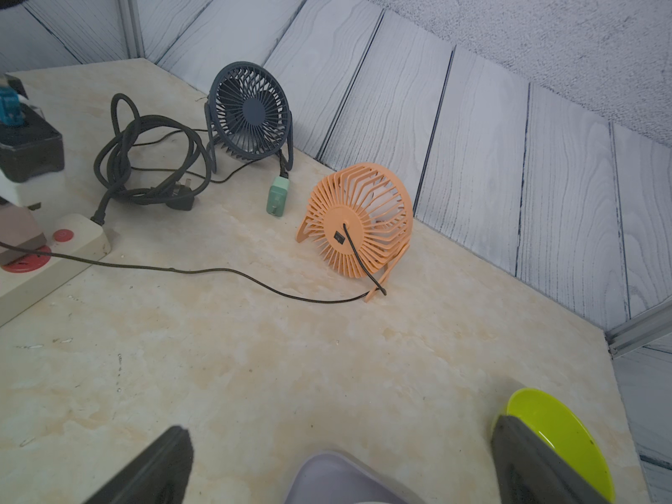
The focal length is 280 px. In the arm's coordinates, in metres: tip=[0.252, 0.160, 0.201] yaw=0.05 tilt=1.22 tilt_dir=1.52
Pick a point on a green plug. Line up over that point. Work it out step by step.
Green plug: at (276, 200)
Going straight down, the gripper lands at: (270, 499)
Offset right in the image ≈ -0.039 m (measured in the arm's xy plane; from this camera angle, the point appears right of the landing spot)
Offset up in the image ≈ 0.325 m
Image right, in the arm's axes = (cos(yaw), sin(yaw)) = (cos(0.05), sin(0.05)) = (0.999, 0.050)
Image up, in the arm's axes = (-sin(yaw), cos(yaw)) = (-0.050, 0.999)
Move = offset right × image right + offset up × image up = -0.039 × (0.999, 0.050) + 0.325 × (-0.050, 0.999) = (-0.055, 0.323) m
Target = tip + move = (0.252, 0.160) + (-0.055, 0.323) = (0.197, 0.483) m
Distance to move = √((-0.055)² + 0.323²) = 0.328 m
Lined up before the move (within 0.02 m)? 0.328 ≥ 0.02, so no
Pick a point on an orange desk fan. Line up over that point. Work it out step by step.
Orange desk fan: at (360, 205)
Going straight down, the gripper lands at: (270, 499)
Offset right in the image ≈ 0.056 m
Offset up in the image ≈ 0.241 m
Image right, in the arm's axes = (cos(yaw), sin(yaw)) = (cos(0.05), sin(0.05)) = (0.999, 0.050)
Image up, in the arm's axes = (-sin(yaw), cos(yaw)) = (-0.050, 0.999)
Move = offset right × image right + offset up × image up = 0.056 × (0.999, 0.050) + 0.241 × (-0.050, 0.999) = (0.044, 0.244) m
Target = tip + move = (0.252, 0.160) + (0.044, 0.244) = (0.296, 0.404) m
Distance to move = √(0.044² + 0.244²) = 0.248 m
Lined up before the move (within 0.02 m)? 0.248 ≥ 0.02, so no
